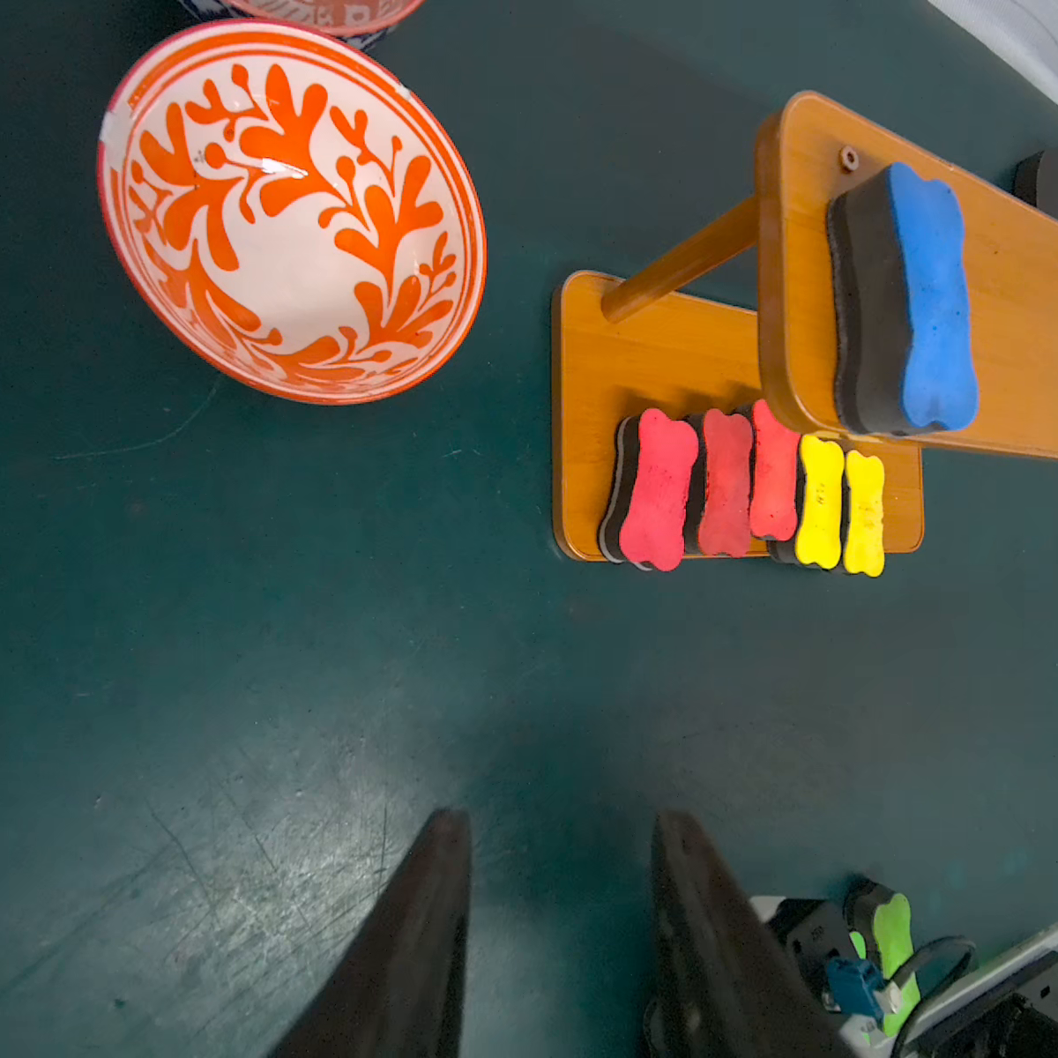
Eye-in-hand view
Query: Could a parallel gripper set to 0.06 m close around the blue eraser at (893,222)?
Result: yep
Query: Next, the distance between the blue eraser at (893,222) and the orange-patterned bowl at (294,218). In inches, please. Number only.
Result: 8.1
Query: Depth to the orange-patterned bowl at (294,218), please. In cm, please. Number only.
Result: 22.5
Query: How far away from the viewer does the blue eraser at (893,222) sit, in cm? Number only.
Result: 16.4
